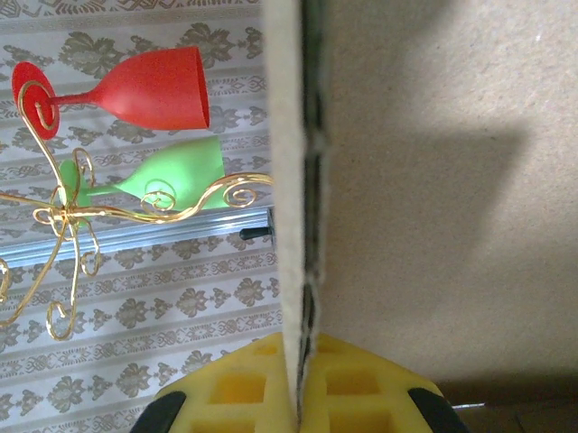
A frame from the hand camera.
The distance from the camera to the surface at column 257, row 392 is 7.2 centimeters.
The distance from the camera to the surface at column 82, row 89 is 46.0 centimeters.
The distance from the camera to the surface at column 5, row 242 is 78.0 centimeters.
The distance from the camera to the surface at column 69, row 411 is 71.4 centimeters.
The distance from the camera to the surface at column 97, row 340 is 77.1 centimeters.
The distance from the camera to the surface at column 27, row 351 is 75.4 centimeters.
